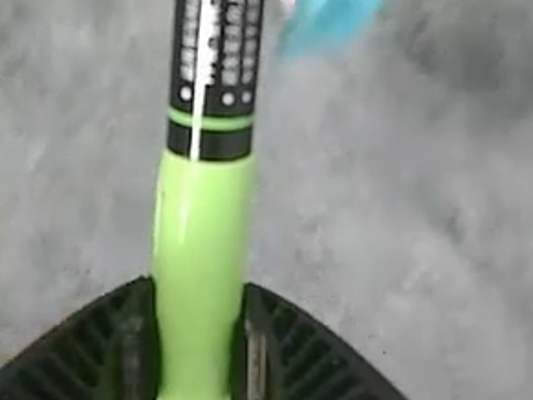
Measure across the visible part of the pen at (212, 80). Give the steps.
Physical size ~ 1.2 cm
Endpoints: (172, 78), (257, 84)
Apparent size = sqrt((257 - 172)**2 + (84 - 78)**2) = 85 px
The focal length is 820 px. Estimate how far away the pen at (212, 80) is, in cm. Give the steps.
Distance from the camera = focal length * physical size / apparent size = 820 * 1.2 / 85 = 11.6 cm
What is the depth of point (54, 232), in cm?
21.2
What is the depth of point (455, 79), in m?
0.186
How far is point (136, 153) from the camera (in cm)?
19.9
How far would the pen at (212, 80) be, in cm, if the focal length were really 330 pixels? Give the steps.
Distance from the camera = focal length * physical size / apparent size = 330 * 1.2 / 85 = 4.7 cm
